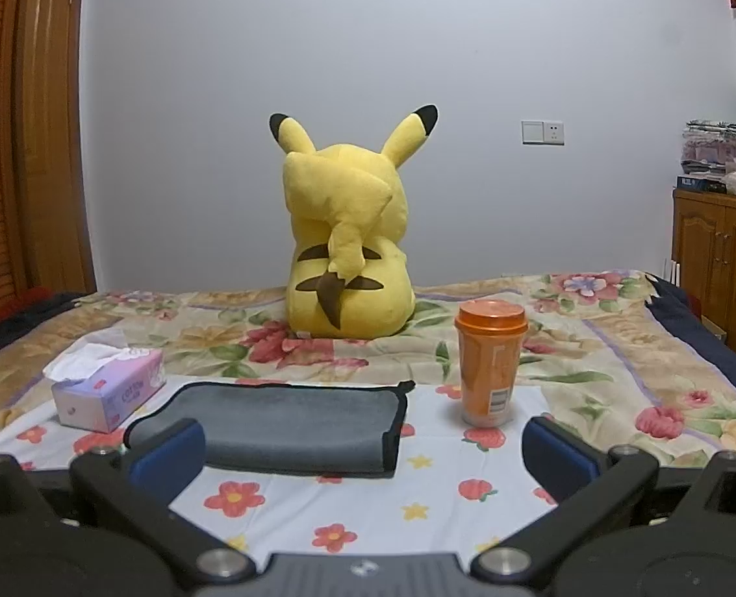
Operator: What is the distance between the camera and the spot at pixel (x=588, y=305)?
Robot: Roughly 38.5 in.
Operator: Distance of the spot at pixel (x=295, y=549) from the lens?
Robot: Roughly 13.6 in.
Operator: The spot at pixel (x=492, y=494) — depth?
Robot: Roughly 16.0 in.
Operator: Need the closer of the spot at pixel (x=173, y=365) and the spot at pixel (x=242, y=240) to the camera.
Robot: The spot at pixel (x=173, y=365).
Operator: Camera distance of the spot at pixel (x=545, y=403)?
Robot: Roughly 22.6 in.
